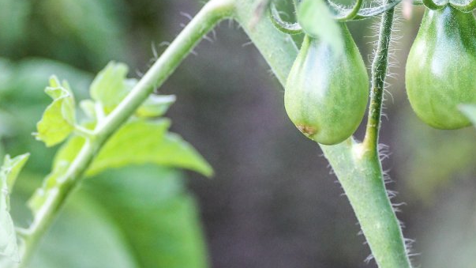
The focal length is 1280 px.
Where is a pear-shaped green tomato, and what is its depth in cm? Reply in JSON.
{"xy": [451, 68], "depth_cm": 30.3}
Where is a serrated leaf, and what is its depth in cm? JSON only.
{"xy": [137, 149], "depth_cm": 39.4}
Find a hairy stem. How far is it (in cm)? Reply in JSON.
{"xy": [111, 129], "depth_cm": 34.7}
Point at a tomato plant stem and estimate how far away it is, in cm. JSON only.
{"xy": [379, 54], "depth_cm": 30.0}
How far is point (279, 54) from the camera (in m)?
0.325
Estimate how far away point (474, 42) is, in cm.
30.6
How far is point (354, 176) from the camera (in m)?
0.321
